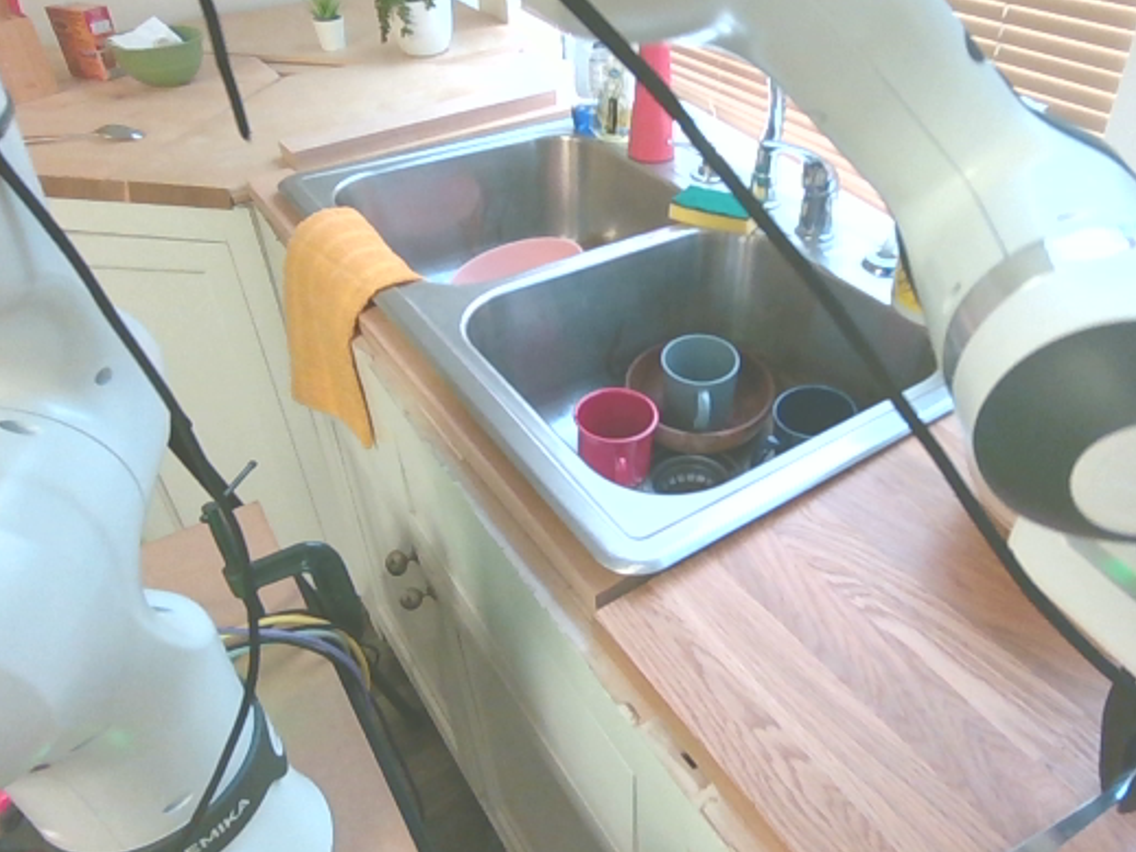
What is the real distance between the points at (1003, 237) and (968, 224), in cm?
2.4
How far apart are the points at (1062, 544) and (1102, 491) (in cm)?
17.6
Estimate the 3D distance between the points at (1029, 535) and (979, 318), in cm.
19.4
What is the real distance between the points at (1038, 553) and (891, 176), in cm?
21.4
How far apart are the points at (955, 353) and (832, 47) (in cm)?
11.3
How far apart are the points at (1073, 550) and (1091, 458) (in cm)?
18.3
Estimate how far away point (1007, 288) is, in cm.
27.8
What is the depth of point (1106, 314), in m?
0.244
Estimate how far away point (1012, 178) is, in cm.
32.0
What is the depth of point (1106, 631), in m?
0.401
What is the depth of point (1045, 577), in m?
0.428
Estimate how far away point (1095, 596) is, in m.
0.402
